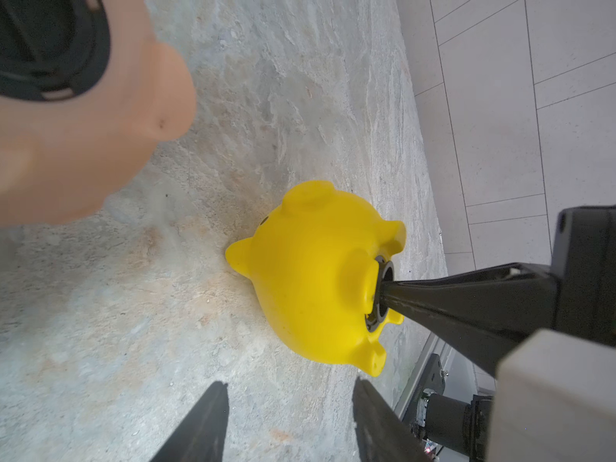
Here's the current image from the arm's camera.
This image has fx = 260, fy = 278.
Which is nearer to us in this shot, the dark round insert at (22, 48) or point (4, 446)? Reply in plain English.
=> Depth-wise, of the dark round insert at (22, 48) and point (4, 446), the nearer is the dark round insert at (22, 48).
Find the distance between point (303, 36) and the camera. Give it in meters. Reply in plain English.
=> The distance between the lens and point (303, 36) is 0.283 metres.
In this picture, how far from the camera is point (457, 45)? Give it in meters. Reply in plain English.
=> The distance from the camera to point (457, 45) is 0.521 metres.
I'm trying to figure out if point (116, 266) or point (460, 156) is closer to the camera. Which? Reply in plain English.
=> Of point (116, 266) and point (460, 156), the shallower in depth is point (116, 266).
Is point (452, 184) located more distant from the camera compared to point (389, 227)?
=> yep
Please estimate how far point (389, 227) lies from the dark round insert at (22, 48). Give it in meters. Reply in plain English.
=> The actual distance between point (389, 227) and the dark round insert at (22, 48) is close to 0.163 metres.
